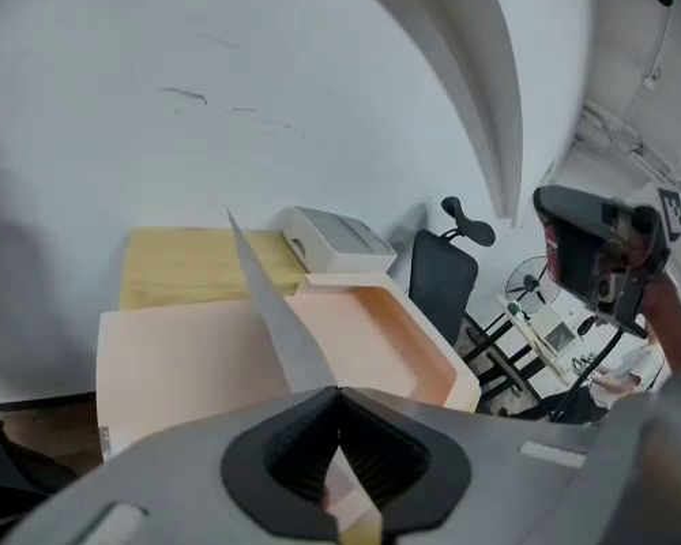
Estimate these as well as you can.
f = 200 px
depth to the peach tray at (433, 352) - 37.7 cm
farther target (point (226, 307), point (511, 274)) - point (511, 274)
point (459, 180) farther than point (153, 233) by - 61.1 cm
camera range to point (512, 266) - 261.6 cm
